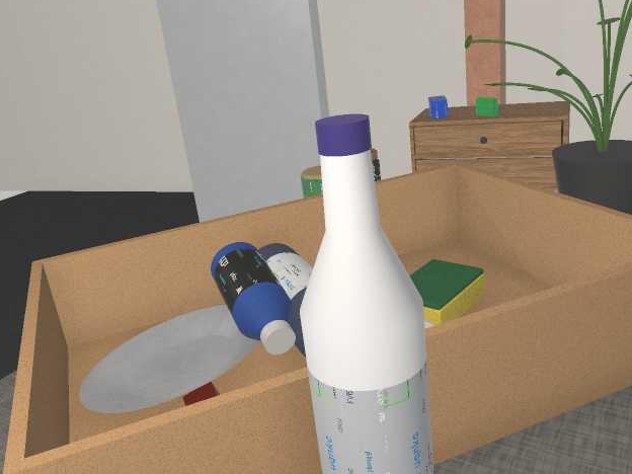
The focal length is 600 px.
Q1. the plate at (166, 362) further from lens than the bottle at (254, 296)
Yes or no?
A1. yes

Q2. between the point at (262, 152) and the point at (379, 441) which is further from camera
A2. the point at (262, 152)

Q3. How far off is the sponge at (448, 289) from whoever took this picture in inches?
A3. 27.4 in.

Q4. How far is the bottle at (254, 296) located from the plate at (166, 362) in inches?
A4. Close to 6.2 in.

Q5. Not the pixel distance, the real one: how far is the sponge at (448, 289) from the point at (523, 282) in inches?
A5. Best guess: 5.3 in.

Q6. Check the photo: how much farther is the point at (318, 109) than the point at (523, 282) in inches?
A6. Roughly 62.7 in farther from the camera.

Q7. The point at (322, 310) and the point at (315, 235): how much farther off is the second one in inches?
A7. Close to 19.1 in.

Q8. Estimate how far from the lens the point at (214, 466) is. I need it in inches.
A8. 16.3 in.

